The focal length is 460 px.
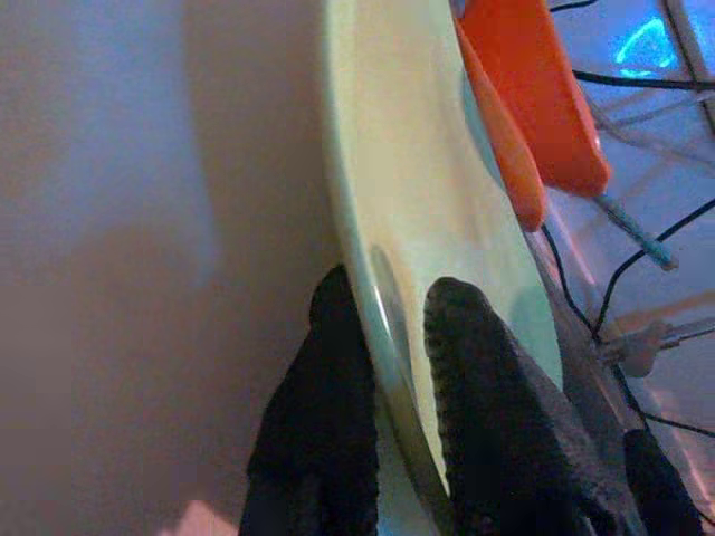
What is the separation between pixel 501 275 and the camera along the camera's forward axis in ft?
0.683

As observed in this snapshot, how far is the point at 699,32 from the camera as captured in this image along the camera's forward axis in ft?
1.313

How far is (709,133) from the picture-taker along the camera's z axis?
1.386 feet

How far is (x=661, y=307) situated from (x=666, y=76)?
0.254 m

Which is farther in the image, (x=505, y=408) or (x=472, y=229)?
(x=472, y=229)

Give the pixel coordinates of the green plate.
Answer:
(413,190)

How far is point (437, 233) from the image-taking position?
157mm

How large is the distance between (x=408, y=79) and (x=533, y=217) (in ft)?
0.408

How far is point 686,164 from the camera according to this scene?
1.440 ft

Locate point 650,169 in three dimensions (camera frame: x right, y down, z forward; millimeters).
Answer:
(294, -107, 449)

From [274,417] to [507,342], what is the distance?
39 mm

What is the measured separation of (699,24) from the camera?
0.398 meters

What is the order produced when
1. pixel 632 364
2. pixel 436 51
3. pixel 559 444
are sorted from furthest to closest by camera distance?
pixel 632 364 → pixel 436 51 → pixel 559 444

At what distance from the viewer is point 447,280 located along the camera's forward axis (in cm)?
9.0

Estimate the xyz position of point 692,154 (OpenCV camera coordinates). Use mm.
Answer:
(325, -118, 433)

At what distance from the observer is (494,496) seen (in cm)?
5.8

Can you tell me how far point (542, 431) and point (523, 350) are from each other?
0.018 meters

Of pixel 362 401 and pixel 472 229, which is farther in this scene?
pixel 472 229
